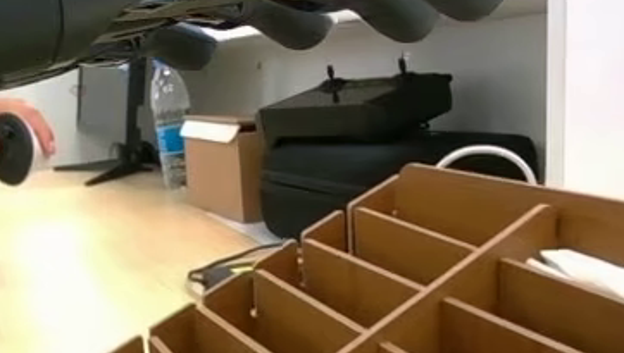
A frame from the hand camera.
<question>If I'm looking through this camera, how far away is pixel x=459, y=288?
1) 102.2cm
2) 11.7cm
3) 49.6cm
4) 24.1cm</question>
<answer>4) 24.1cm</answer>
<question>Need to know the nearer one: pixel x=488, y=286 or pixel x=561, y=54.
1) pixel x=561, y=54
2) pixel x=488, y=286</question>
<answer>2) pixel x=488, y=286</answer>
<question>How far is pixel x=56, y=92 from me, looking through this camera?
1) 306.5cm
2) 168.8cm</question>
<answer>2) 168.8cm</answer>
<question>From the camera's point of view, is pixel x=428, y=319 or pixel x=569, y=93 farther away?
1) pixel x=569, y=93
2) pixel x=428, y=319</question>
<answer>1) pixel x=569, y=93</answer>
<question>Find the real distance, not the image one, between pixel x=488, y=286 and pixel x=428, y=319.
1) 0.7cm
2) 2.5cm
3) 1.4cm
4) 4.7cm</question>
<answer>2) 2.5cm</answer>
<question>For this image, is pixel x=245, y=173 less than 200cm away from the camera?
1) Yes
2) No</question>
<answer>1) Yes</answer>
<question>Estimate, in the real 3D scene, the distance from pixel x=56, y=92 to pixel x=561, y=54.
1) 420.5cm
2) 139.7cm
3) 242.4cm</question>
<answer>2) 139.7cm</answer>
